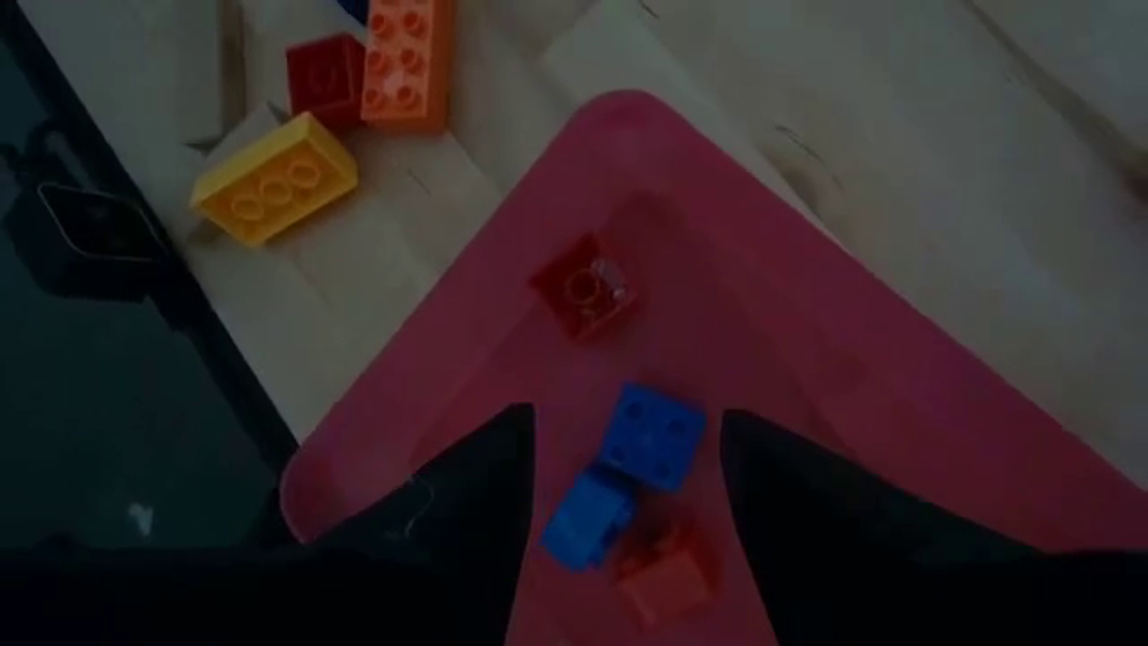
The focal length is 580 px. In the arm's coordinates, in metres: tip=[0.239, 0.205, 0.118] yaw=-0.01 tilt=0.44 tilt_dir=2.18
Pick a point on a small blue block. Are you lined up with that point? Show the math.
Small blue block: pixel (655, 431)
Where the gripper would land: (691, 370)
Error right in the image ≈ -0.011 m
Error up in the image ≈ -0.021 m
Image right, in the arm's axes = (cos(yaw), sin(yaw)) = (cos(-0.01), sin(-0.01)) = (1.000, -0.010)
Image up, in the arm's axes = (-sin(yaw), cos(yaw)) = (0.010, 1.000)
Move = error right × image right + error up × image up = -0.011 × (1.000, -0.010) + (-0.021) × (0.010, 1.000) = (-0.011, -0.021) m
Target = tip + move = (0.239, 0.205) + (-0.011, -0.021) = (0.228, 0.184) m
Distance to move = √((-0.011)² + (-0.021)²) = 0.024 m
Lined up (within 0.02 m)? 0.024 ≥ 0.02, so no
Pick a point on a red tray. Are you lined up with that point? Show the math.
Red tray: pixel (766, 331)
Where the gripper would land: (691, 370)
Error right in the image ≈ 0.029 m
Error up in the image ≈ 0.016 m
Image right, in the arm's axes = (cos(yaw), sin(yaw)) = (cos(-0.01), sin(-0.01)) = (1.000, -0.010)
Image up, in the arm's axes = (-sin(yaw), cos(yaw)) = (0.010, 1.000)
Move = error right × image right + error up × image up = 0.029 × (1.000, -0.010) + 0.016 × (0.010, 1.000) = (0.029, 0.016) m
Target = tip + move = (0.239, 0.205) + (0.029, 0.016) = (0.268, 0.221) m
Distance to move = √(0.029² + 0.016²) = 0.033 m
Lined up (within 0.02 m)? 0.033 ≥ 0.02, so no
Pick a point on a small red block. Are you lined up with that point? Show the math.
Small red block: pixel (325, 61)
Where the gripper would land: (691, 370)
Error right in the image ≈ -0.157 m
Error up in the image ≈ 0.134 m
Image right, in the arm's axes = (cos(yaw), sin(yaw)) = (cos(-0.01), sin(-0.01)) = (1.000, -0.010)
Image up, in the arm's axes = (-sin(yaw), cos(yaw)) = (0.010, 1.000)
Move = error right × image right + error up × image up = -0.157 × (1.000, -0.010) + 0.134 × (0.010, 1.000) = (-0.156, 0.136) m
Target = tip + move = (0.239, 0.205) + (-0.156, 0.136) = (0.083, 0.341) m
Distance to move = √((-0.156)² + 0.136²) = 0.207 m
Lined up (within 0.02 m)? 0.207 ≥ 0.02, so no
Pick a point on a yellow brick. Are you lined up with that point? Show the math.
Yellow brick: pixel (293, 171)
Where the gripper would land: (691, 370)
Error right in the image ≈ -0.169 m
Error up in the image ≈ 0.085 m
Image right, in the arm's axes = (cos(yaw), sin(yaw)) = (cos(-0.01), sin(-0.01)) = (1.000, -0.010)
Image up, in the arm's axes = (-sin(yaw), cos(yaw)) = (0.010, 1.000)
Move = error right × image right + error up × image up = -0.169 × (1.000, -0.010) + 0.085 × (0.010, 1.000) = (-0.168, 0.087) m
Target = tip + move = (0.239, 0.205) + (-0.168, 0.087) = (0.071, 0.292) m
Distance to move = √((-0.168)² + 0.087²) = 0.189 m
Lined up (within 0.02 m)? 0.189 ≥ 0.02, so no
